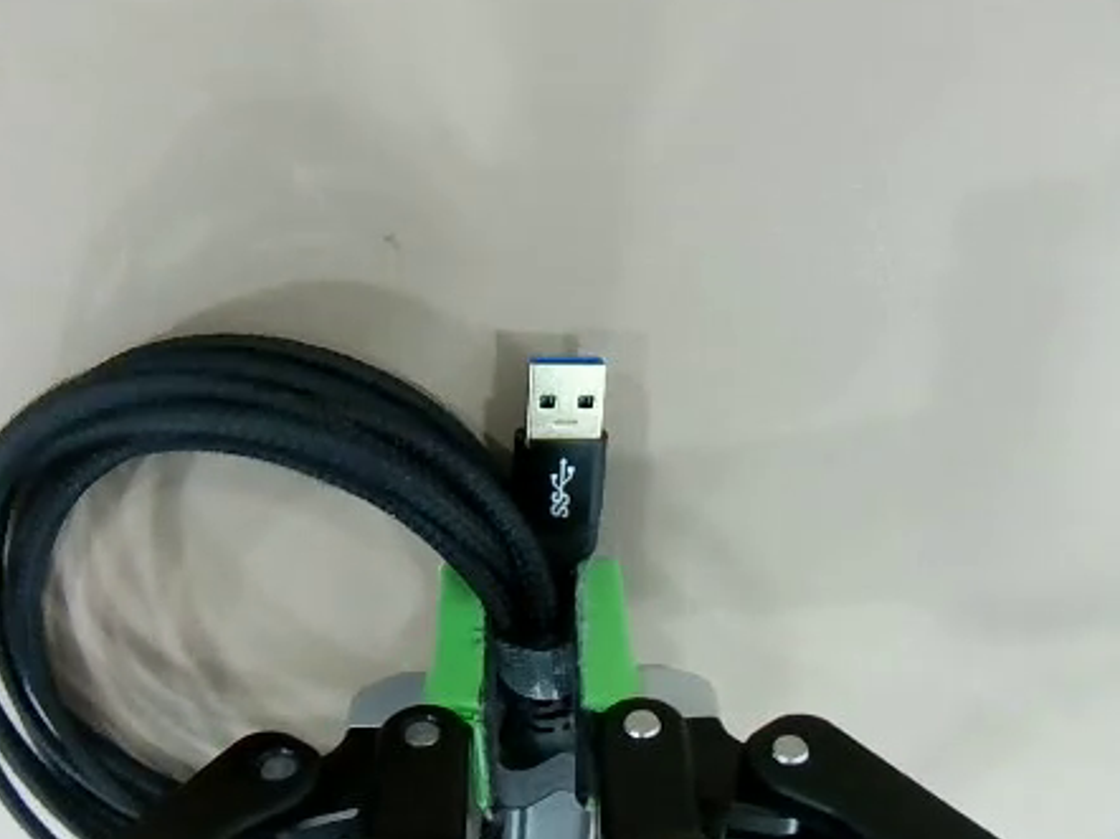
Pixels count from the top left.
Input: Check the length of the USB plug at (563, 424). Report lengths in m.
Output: ~0.034 m
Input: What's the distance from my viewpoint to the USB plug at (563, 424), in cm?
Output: ~14.5 cm
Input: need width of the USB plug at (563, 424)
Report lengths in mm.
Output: ~14 mm
